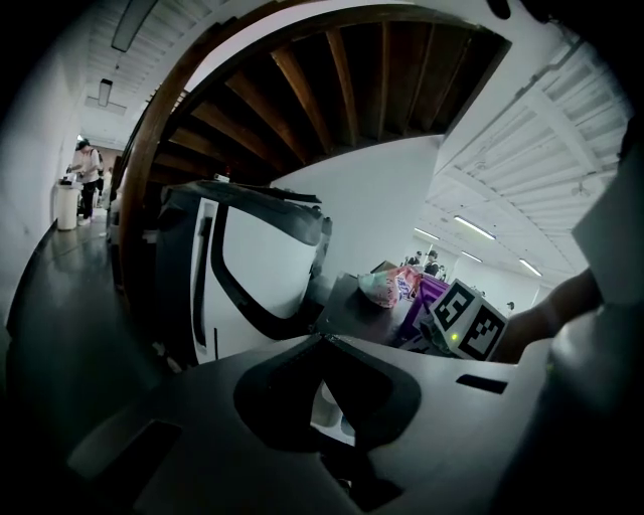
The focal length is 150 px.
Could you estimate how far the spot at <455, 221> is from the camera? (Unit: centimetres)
Somewhere near 310.6 cm.
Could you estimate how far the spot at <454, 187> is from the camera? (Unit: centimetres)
Somewhere near 204.1 cm.
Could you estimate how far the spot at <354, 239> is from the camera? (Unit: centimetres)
Somewhere near 161.3 cm.
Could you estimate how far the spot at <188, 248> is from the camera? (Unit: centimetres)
Somewhere near 40.7 cm.
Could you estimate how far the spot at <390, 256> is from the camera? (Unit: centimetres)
Somewhere near 157.2 cm.
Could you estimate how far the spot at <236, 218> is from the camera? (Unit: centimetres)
Somewhere near 39.6 cm.
